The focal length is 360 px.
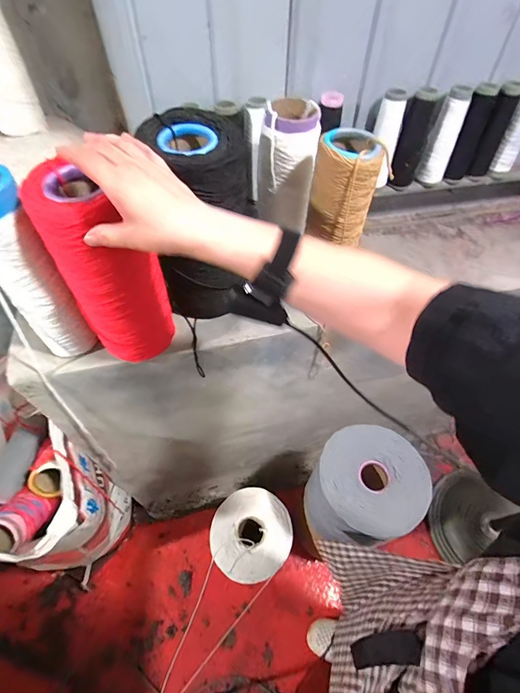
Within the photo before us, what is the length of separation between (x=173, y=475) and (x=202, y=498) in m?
0.253

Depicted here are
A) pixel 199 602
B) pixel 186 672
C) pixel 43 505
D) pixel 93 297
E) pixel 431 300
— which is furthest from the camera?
pixel 199 602

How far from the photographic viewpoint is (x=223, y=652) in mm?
1050

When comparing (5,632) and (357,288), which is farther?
(5,632)

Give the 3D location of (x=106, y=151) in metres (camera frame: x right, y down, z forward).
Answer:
(-0.140, -0.177, 0.326)

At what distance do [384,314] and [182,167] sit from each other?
0.928ft

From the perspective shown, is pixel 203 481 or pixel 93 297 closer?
pixel 93 297

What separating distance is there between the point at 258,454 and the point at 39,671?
2.844ft

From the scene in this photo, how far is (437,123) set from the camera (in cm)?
68.1

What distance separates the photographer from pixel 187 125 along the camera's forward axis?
18.30 inches

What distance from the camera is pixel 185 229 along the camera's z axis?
32.0 centimetres

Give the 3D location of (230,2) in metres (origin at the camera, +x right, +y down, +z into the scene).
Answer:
(-0.041, -0.483, 0.503)

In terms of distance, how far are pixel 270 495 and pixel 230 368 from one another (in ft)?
1.736

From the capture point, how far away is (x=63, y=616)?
108.6 centimetres

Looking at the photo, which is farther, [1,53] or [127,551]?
[127,551]

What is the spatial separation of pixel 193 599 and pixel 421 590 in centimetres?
88.5

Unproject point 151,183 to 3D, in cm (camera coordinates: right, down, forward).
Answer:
(-9.7, -14.5, 31.9)

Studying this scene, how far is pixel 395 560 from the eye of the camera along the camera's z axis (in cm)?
61.6

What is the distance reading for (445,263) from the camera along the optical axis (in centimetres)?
76.7

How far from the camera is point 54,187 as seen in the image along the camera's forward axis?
1.277 ft

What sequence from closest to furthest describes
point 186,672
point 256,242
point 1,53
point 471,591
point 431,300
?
point 471,591 → point 431,300 → point 256,242 → point 1,53 → point 186,672

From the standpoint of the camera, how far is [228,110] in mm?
581

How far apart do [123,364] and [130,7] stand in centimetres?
50.3
